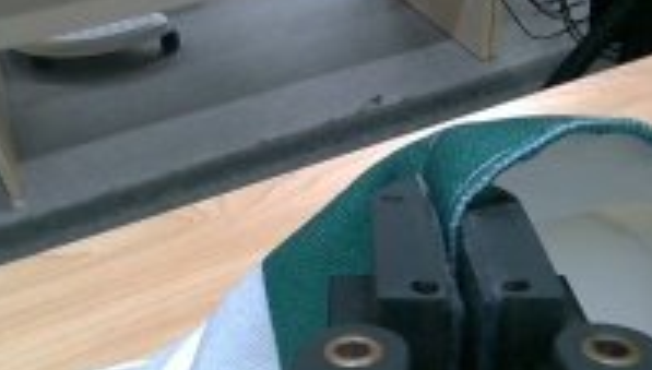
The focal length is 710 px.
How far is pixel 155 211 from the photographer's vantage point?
146.2 centimetres

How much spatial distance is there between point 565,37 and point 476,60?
271 millimetres

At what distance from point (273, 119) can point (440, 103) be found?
40.0cm

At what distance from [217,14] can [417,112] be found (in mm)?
787

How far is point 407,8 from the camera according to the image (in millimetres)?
2096

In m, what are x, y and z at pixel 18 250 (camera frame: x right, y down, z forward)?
(-0.591, 0.127, 1.399)

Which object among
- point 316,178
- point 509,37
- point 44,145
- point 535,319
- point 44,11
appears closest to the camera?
point 535,319

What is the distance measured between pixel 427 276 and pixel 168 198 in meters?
1.447

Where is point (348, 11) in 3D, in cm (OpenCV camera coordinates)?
(7.1, -51.2, 210.6)

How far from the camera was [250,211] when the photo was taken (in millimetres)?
510

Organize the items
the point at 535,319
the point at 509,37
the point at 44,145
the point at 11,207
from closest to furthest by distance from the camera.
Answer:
the point at 535,319 < the point at 11,207 < the point at 44,145 < the point at 509,37

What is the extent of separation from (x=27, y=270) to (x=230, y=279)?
0.451 ft

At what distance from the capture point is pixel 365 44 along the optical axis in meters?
1.948

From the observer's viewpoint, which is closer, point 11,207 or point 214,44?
point 11,207

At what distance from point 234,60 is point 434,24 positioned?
0.573 metres

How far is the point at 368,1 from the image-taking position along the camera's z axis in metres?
2.150

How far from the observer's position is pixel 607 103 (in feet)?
1.916

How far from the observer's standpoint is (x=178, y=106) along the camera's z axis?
5.777ft

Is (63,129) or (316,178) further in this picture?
(63,129)

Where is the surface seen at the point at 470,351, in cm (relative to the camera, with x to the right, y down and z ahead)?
(1.7, 2.0, 8.3)

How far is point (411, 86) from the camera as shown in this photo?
1767 mm

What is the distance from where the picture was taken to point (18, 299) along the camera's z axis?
0.457 m

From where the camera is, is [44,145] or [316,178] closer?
[316,178]
